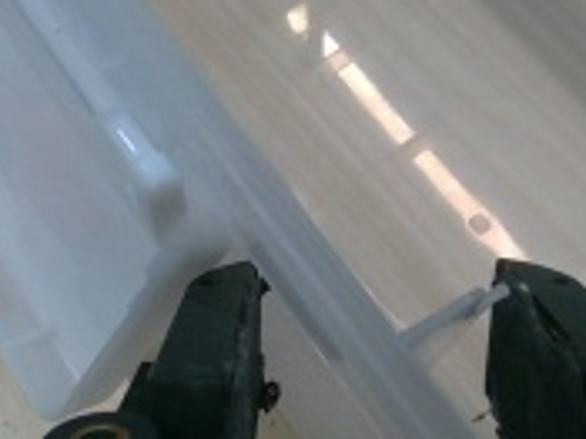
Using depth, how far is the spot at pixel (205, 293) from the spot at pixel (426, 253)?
4.3 inches
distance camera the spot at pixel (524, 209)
7.6 inches
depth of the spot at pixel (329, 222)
7.4 inches
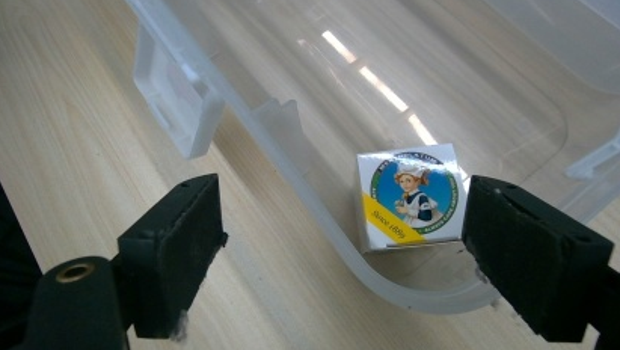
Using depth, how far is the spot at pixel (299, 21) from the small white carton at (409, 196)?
7.2 inches
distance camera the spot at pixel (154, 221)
2.8 inches
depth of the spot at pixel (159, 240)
2.5 inches
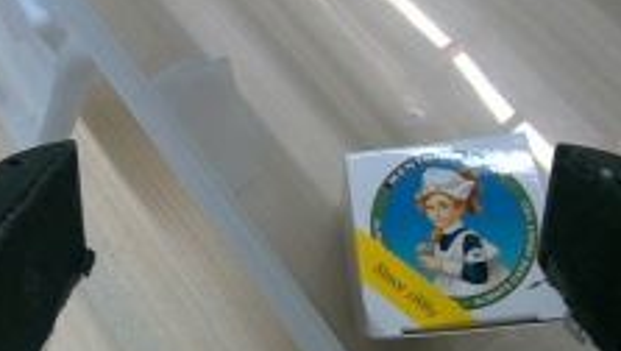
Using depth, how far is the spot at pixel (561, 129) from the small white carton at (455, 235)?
3.9 inches
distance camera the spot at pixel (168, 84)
9.0 inches
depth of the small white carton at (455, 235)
5.7 inches
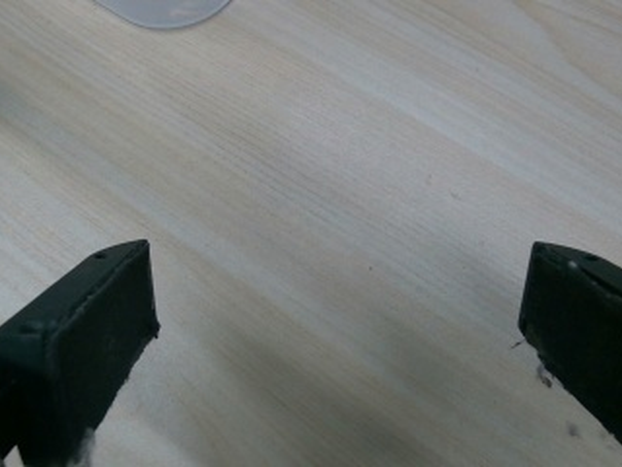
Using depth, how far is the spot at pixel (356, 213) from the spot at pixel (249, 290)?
1.7 inches
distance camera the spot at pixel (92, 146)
5.8 inches
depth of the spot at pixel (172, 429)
4.7 inches
